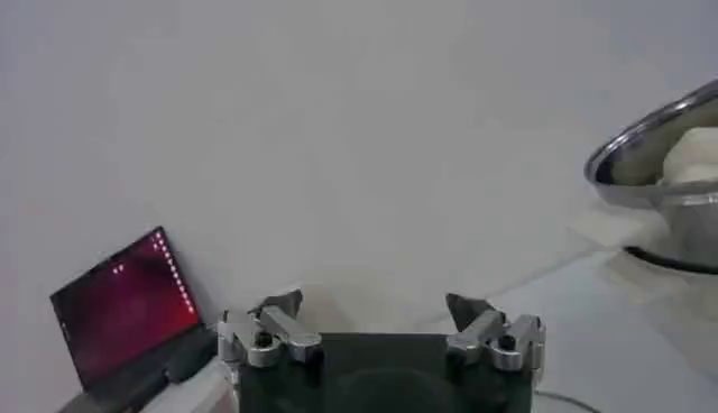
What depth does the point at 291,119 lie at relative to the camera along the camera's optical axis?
73.8 cm

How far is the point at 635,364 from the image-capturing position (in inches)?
16.20

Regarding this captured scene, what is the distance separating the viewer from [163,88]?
791mm

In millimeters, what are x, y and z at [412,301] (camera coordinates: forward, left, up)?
(756, -114, -193)

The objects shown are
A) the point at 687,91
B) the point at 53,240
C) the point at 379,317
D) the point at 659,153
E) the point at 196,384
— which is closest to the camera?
the point at 659,153

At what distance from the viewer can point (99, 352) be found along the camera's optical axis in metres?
0.908

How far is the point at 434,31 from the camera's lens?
2.110 ft

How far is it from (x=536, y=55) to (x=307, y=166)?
1.492ft

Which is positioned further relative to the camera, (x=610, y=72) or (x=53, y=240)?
(x=53, y=240)

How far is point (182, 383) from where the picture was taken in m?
0.553

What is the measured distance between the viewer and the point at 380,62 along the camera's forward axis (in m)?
0.676

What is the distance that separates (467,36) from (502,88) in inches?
4.20

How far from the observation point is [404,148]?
2.287ft

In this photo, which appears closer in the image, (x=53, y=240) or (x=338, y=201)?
(x=338, y=201)

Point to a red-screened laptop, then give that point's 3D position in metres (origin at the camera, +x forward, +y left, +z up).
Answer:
(123, 303), at (0.884, 0.559, -0.233)

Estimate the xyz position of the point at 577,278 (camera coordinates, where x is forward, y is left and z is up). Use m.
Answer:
(0.606, -0.364, -0.119)

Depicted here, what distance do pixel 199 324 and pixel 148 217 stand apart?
278 mm

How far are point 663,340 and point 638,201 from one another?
238mm

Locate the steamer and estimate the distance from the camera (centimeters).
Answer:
(656, 168), 41.4 centimeters
